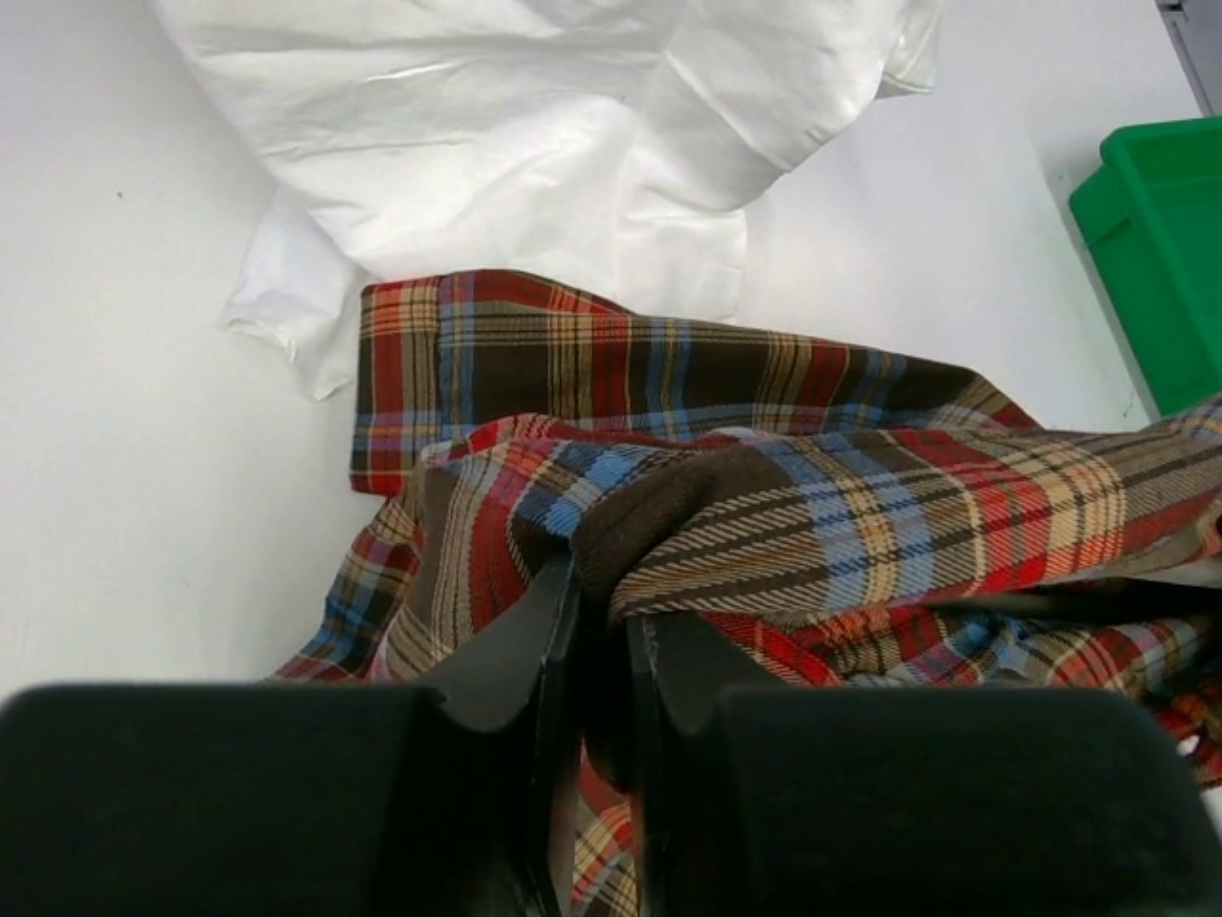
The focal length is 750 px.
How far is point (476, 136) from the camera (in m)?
0.392
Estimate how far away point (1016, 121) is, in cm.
59.5
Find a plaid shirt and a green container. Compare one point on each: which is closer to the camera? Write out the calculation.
Plaid shirt: pixel (791, 488), depth ~ 12.5 cm
Green container: pixel (1148, 211), depth ~ 50.8 cm
Depths: 12.5 < 50.8
Answer: plaid shirt
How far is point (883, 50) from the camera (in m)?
0.313
